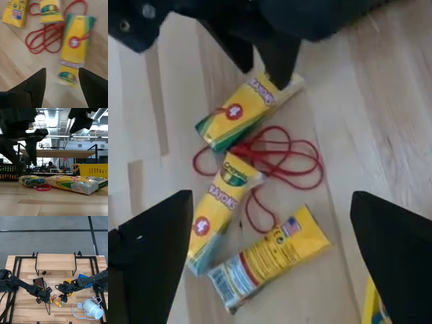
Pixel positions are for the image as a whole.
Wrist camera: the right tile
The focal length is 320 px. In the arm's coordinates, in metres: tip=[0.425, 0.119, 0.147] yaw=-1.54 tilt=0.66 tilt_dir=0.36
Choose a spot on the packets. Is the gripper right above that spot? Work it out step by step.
Packets: pixel (224, 211)
Where the gripper would land: (302, 219)
Gap right in the picture ≈ -0.058 m
Gap up in the picture ≈ 0.006 m
Picture right, in the arm's axes = (cos(yaw), sin(yaw)) = (cos(-1.54), sin(-1.54)) = (0.031, -1.000)
Picture up, in the arm's axes = (-sin(yaw), cos(yaw)) = (1.000, 0.031)
Move = gap right × picture right + gap up × picture up = -0.058 × (0.031, -1.000) + 0.006 × (1.000, 0.031) = (0.004, 0.058) m
Target = tip + move = (0.425, 0.119) + (0.004, 0.058) = (0.429, 0.177) m
Distance to move = √(0.004² + 0.058²) = 0.058 m
Lined up (within 0.02 m)? 0.058 ≥ 0.02, so no
